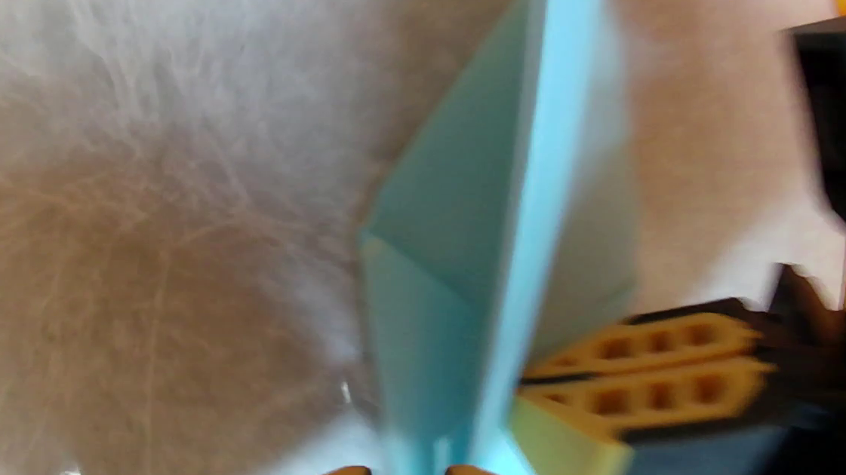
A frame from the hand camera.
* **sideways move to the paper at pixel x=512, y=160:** 3.6 centimetres to the right
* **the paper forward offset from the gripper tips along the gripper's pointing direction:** 5.1 centimetres
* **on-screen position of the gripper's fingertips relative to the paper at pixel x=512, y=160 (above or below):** below
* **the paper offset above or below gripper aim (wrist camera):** 4.2 centimetres up
